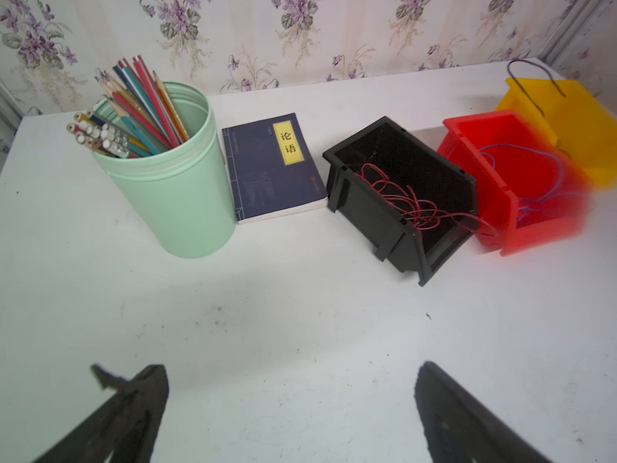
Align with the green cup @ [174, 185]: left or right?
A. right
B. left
B. left
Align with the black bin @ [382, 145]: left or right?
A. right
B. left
A. right
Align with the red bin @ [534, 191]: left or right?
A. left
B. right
B. right
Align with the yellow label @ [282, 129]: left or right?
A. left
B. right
A. left
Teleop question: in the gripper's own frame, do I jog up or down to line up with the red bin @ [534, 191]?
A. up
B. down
B. down
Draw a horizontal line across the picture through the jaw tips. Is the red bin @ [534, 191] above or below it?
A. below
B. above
B. above
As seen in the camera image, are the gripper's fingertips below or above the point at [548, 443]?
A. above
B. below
A. above
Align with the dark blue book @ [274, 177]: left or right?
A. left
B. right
A. left
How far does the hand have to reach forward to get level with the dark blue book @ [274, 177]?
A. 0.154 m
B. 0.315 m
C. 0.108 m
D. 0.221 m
B. 0.315 m
